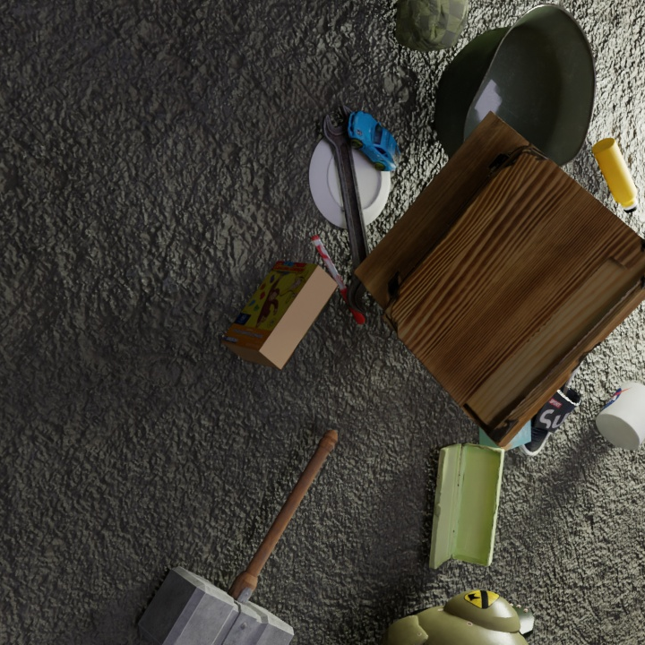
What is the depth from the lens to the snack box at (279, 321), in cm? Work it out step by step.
Edges: (313, 263), (246, 360)
Physical size across the line of sight ≈ 14.3 cm
Size in the image = √((313 − 246)² + (360 − 263)²) = 118 px
Focal length ≈ 820 px
Distance from the camera = focal length × physical size / size in the image = 820 × 14.3 / 118 = 99.4 cm
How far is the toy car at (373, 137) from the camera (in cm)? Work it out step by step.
Edges: (348, 114), (397, 164)
Physical size across the line of sight ≈ 9.2 cm
Size in the image = √((397 − 348)² + (164 − 114)²) = 70 px
Distance from the camera = focal length × physical size / size in the image = 820 × 9.2 / 70 = 107.8 cm
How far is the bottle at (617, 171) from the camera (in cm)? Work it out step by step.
Edges: (601, 139), (633, 211)
Physical size across the line of sight ≈ 14.0 cm
Size in the image = √((633 − 601)² + (211 − 139)²) = 79 px
Distance from the camera = focal length × physical size / size in the image = 820 × 14.0 / 79 = 145.3 cm
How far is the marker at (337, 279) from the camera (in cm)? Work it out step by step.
Edges: (313, 236), (363, 324)
Physical size across the line of sight ≈ 13.5 cm
Size in the image = √((363 − 313)² + (324 − 236)²) = 101 px
Distance from the camera = focal length × physical size / size in the image = 820 × 13.5 / 101 = 109.6 cm
